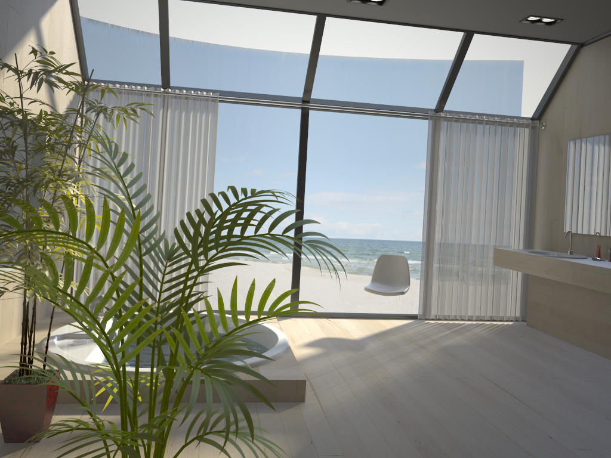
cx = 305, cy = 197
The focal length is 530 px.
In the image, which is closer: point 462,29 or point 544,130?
point 462,29

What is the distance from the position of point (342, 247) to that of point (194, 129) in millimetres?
11070

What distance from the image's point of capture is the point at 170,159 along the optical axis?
4.85 meters

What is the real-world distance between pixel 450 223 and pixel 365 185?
1024 cm

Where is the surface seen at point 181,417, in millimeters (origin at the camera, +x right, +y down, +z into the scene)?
(-627, 1114, 2675)

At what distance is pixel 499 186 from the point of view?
17.9ft

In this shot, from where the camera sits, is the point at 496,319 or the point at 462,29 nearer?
the point at 462,29

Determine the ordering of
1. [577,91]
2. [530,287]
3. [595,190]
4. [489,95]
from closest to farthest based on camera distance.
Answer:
1. [595,190]
2. [577,91]
3. [530,287]
4. [489,95]

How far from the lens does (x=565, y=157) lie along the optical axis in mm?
5109

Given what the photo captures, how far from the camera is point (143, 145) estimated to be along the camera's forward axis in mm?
4863

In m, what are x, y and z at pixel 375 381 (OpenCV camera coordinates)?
(0.45, 1.18, 3.38)

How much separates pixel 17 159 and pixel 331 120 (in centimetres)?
1255

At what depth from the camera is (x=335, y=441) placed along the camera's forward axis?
2.50 metres

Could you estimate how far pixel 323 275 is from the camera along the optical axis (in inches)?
612

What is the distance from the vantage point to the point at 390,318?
5.31 m

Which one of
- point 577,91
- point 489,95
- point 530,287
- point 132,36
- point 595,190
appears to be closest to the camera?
point 595,190

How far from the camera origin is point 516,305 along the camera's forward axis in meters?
5.46

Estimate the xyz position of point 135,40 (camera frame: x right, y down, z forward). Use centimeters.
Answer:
(-457, -422, 1418)

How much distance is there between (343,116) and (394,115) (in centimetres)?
1039

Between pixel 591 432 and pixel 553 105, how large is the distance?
11.5 ft

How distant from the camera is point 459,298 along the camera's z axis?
5341mm

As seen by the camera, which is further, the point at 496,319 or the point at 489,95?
the point at 489,95

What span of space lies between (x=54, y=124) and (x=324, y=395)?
210cm
